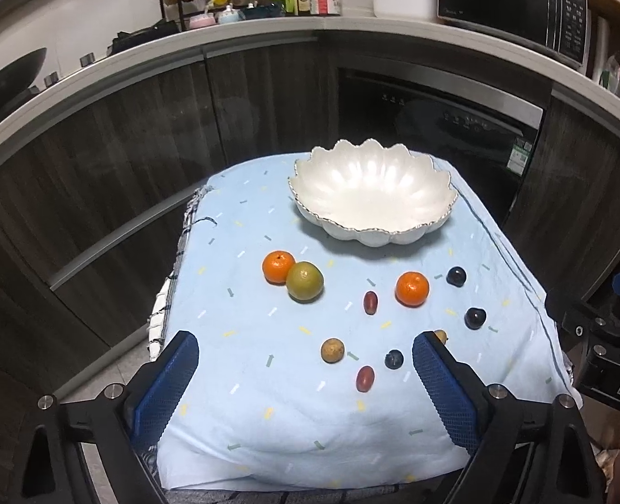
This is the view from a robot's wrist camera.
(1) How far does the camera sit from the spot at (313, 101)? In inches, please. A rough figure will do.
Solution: 31
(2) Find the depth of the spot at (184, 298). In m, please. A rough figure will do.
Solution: 0.36
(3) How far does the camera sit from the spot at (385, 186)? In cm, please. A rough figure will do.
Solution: 52
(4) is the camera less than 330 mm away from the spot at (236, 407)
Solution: yes
